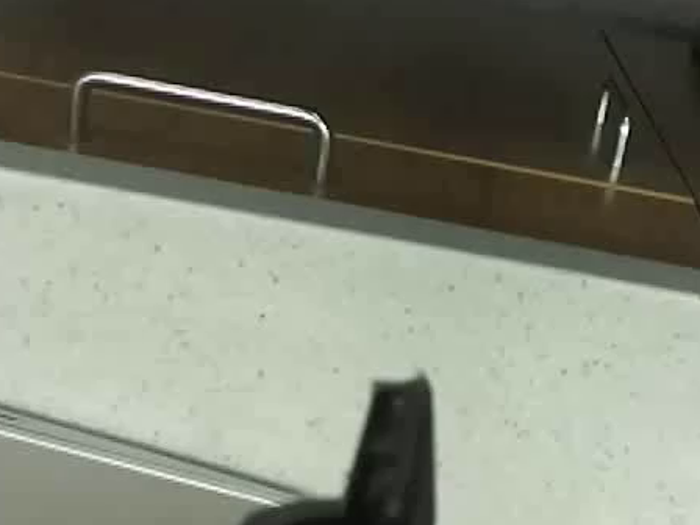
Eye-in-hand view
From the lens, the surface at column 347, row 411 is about 40.1 centimetres away.
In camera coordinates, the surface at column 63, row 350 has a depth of 40.8 centimetres.
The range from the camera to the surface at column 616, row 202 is 60.7 centimetres.
